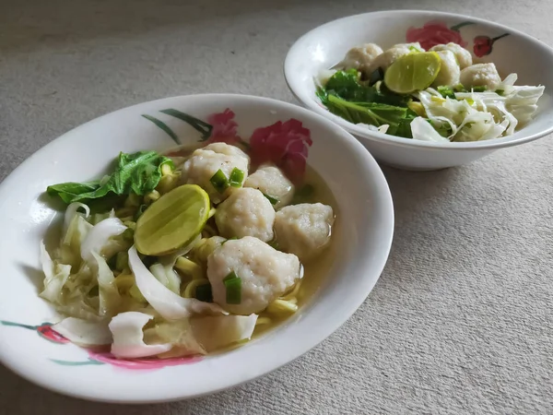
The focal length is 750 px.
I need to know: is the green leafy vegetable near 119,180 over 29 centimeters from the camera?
Yes.

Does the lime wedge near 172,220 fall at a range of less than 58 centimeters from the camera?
Yes.

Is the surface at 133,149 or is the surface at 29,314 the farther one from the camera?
The surface at 133,149.

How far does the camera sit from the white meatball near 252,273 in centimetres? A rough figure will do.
~34 centimeters.

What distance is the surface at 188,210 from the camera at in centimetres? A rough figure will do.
~36 centimeters.

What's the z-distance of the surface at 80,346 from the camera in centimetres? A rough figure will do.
~32 centimeters.

